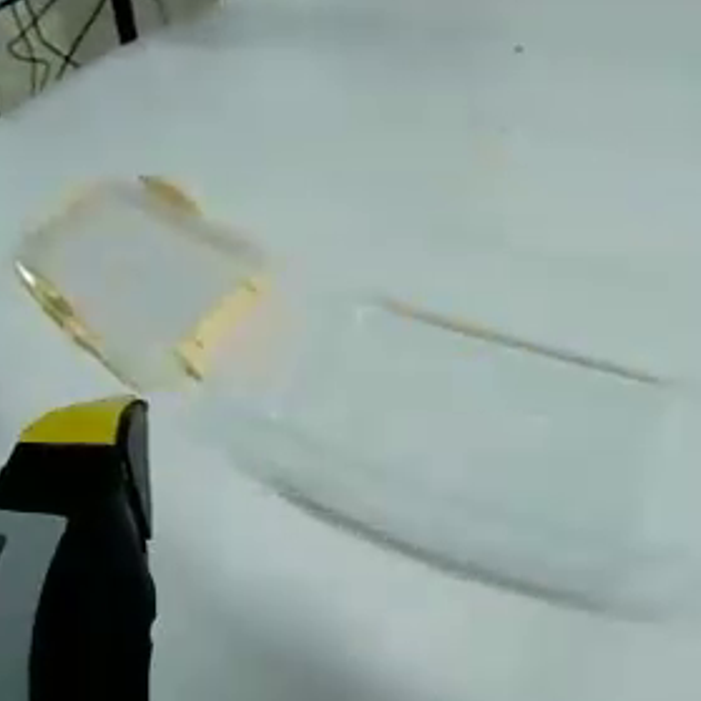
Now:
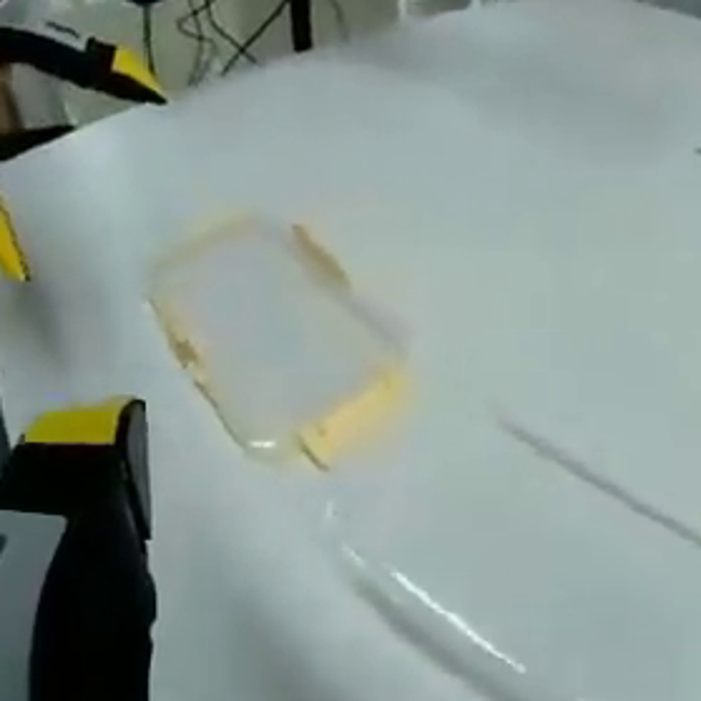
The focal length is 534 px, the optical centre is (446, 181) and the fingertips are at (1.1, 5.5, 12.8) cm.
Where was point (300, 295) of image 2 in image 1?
[157, 238]
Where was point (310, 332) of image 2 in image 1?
[171, 268]
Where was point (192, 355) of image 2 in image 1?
[68, 313]
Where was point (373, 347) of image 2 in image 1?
[233, 267]
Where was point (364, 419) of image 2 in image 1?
[231, 322]
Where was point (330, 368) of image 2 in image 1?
[194, 292]
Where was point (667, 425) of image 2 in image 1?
[542, 283]
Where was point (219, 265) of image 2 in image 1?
[78, 230]
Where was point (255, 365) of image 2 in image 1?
[125, 308]
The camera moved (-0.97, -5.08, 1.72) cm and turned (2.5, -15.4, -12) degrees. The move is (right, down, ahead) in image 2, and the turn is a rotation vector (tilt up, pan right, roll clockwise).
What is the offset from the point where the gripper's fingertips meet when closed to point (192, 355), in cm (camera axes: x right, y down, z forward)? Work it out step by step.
In image 1: (68, 313)
Lens distortion: too large to triangulate
Estimated depth ≈ 25.0 cm
Right of the camera ≈ -13.5 cm
Down from the camera ≈ 9.2 cm
Offset = (right, down, depth) - fingertips = (-13.5, 9.2, 25.0) - (1.1, 5.5, 12.8) = (-14.6, 3.7, 12.2) cm
Would the fingertips close on that exact spot? no
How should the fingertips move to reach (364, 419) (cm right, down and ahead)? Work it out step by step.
In image 1: (231, 322)
Lens distortion: too large to triangulate
Estimated depth ≈ 24.2 cm
Right of the camera ≈ -4.0 cm
Down from the camera ≈ 11.7 cm
Offset = (right, down, depth) - fingertips = (-4.0, 11.7, 24.2) - (1.1, 5.5, 12.8) = (-5.1, 6.2, 11.4) cm
Would the fingertips close on that exact spot? no
